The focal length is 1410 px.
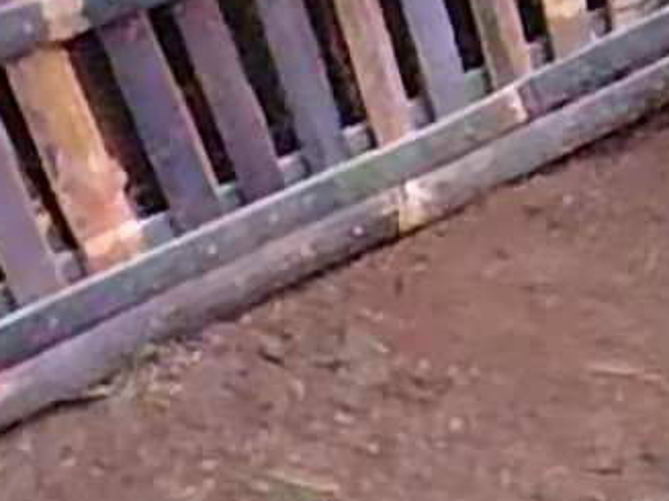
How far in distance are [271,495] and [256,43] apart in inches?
10.63

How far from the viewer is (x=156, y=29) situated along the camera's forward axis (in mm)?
800

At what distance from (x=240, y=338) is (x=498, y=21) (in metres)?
0.288

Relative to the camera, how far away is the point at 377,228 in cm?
84.4

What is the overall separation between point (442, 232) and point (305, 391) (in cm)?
14.8

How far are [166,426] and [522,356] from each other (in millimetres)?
193

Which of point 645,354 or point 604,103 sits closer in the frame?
point 645,354

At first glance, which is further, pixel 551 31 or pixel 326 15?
pixel 551 31

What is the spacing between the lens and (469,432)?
2.364ft

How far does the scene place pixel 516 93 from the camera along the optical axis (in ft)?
2.847

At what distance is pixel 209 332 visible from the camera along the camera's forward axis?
0.812 m

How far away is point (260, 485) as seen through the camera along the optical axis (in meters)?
0.718

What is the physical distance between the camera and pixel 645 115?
915 mm

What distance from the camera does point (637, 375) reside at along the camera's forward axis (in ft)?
2.351

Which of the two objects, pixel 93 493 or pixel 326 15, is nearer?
pixel 93 493

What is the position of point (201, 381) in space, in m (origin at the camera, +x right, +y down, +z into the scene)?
(-0.072, 0.072, 0.789)

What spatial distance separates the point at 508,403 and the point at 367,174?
0.187m

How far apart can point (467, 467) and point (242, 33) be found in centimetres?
28.9

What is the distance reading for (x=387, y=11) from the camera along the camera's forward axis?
0.852 m

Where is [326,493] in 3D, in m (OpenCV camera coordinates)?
(-0.004, 0.121, 0.705)

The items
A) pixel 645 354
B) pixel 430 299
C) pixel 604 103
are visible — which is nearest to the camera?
pixel 645 354

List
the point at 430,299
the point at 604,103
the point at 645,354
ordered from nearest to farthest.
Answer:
the point at 645,354 < the point at 430,299 < the point at 604,103

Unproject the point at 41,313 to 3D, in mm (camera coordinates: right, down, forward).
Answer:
(-157, 34, 785)
